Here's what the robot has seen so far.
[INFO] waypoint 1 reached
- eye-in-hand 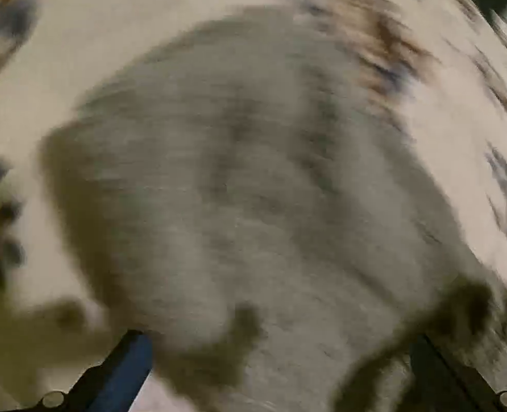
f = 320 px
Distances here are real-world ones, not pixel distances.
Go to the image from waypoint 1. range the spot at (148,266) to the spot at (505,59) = 36 inches
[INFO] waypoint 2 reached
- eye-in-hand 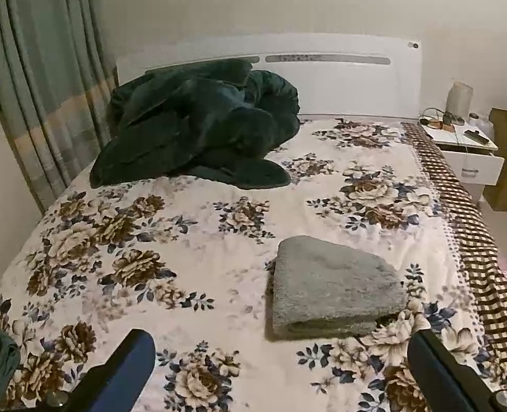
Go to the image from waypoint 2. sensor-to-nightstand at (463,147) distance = 55 inches
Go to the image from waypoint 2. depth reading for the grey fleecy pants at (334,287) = 26 inches
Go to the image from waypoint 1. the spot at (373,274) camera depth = 7 inches
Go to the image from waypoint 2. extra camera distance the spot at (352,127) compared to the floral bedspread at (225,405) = 38 inches
